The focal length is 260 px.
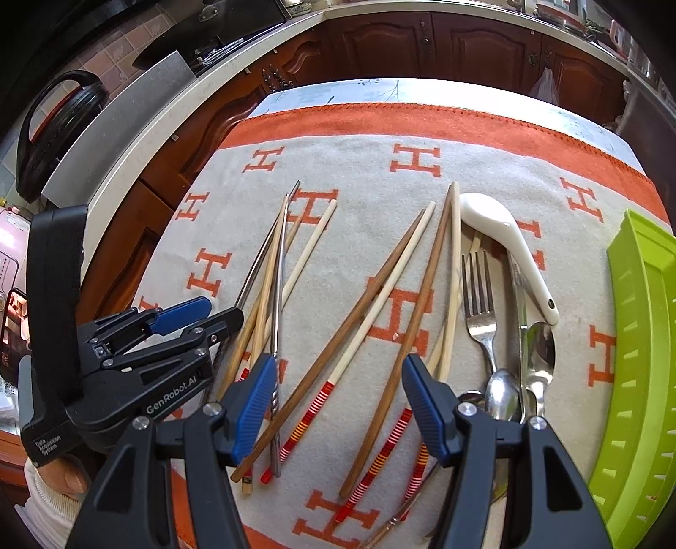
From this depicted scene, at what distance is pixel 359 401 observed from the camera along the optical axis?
0.492 ft

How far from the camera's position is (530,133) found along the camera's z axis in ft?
0.63

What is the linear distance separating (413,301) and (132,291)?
420 millimetres

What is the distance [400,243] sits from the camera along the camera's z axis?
0.18 meters

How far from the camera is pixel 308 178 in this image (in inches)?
9.20

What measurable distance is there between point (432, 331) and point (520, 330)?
0.06 m

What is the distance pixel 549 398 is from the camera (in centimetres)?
11.5

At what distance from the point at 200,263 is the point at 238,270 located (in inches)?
2.16

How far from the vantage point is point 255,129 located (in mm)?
307

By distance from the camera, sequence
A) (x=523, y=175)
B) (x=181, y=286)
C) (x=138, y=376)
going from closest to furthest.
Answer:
(x=138, y=376) → (x=523, y=175) → (x=181, y=286)

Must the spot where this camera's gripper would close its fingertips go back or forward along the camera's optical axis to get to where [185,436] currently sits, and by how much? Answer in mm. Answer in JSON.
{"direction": "back", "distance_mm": 72}

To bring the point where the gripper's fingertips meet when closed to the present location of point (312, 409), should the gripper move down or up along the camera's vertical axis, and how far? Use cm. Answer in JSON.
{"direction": "down", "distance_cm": 4.0}

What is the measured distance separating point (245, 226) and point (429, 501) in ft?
0.88

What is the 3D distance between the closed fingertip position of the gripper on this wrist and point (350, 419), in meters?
0.05

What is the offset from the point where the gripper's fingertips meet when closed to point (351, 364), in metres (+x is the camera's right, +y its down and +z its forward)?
(0.007, 0.010, 0.032)

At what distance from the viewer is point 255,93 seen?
1.422 feet

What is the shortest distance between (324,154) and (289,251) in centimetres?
11.9

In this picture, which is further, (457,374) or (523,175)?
(523,175)

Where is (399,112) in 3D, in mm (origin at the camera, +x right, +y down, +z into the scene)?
(72, -211, 247)

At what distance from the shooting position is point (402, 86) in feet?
0.92

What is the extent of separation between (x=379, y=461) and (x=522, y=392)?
0.311 feet

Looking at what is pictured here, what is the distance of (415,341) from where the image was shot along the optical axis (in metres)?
0.16

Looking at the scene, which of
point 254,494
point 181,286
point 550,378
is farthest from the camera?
point 181,286

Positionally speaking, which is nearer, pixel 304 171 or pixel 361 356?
pixel 361 356

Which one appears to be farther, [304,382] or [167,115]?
[167,115]

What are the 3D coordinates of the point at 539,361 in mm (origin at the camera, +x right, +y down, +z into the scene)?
(123, 43, 119)

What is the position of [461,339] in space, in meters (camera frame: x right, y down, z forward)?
(0.077, 0.031, 0.148)
